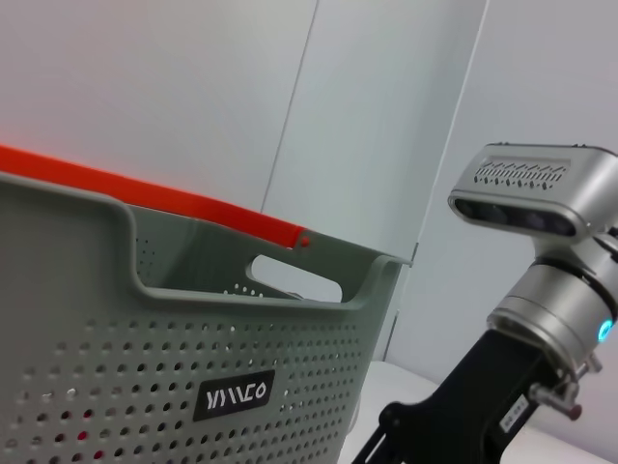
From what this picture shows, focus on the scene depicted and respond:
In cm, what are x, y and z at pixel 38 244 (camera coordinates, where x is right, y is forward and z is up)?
(-9.8, 22.0, -0.3)

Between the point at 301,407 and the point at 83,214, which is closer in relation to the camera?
the point at 83,214

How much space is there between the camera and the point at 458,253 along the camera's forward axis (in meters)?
0.934

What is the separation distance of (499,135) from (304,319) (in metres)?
0.668

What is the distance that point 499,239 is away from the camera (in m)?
0.901

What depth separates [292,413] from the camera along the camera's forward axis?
370 mm

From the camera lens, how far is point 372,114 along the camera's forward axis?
787mm

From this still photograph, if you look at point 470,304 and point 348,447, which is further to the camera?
point 470,304

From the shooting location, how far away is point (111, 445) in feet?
0.881

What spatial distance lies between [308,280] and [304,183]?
15.7cm

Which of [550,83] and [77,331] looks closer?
[77,331]

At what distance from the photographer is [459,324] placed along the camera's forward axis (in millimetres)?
926

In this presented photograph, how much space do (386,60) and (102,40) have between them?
1.329 feet

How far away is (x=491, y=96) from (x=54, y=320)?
0.832m

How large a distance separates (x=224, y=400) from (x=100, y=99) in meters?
0.307

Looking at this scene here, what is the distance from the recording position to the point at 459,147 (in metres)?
0.946

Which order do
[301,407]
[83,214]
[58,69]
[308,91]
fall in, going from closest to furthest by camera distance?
[83,214] → [301,407] → [58,69] → [308,91]

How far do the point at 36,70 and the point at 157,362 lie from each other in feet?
0.975

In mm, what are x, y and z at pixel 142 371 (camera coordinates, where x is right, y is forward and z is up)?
(-74, 271, -62)

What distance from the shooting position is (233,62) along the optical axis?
59.4 cm

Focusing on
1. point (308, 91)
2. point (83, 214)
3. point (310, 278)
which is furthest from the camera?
point (310, 278)

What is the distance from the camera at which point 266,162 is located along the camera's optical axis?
0.663 m

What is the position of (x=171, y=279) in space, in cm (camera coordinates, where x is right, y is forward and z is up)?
(-13.1, 58.8, -4.4)
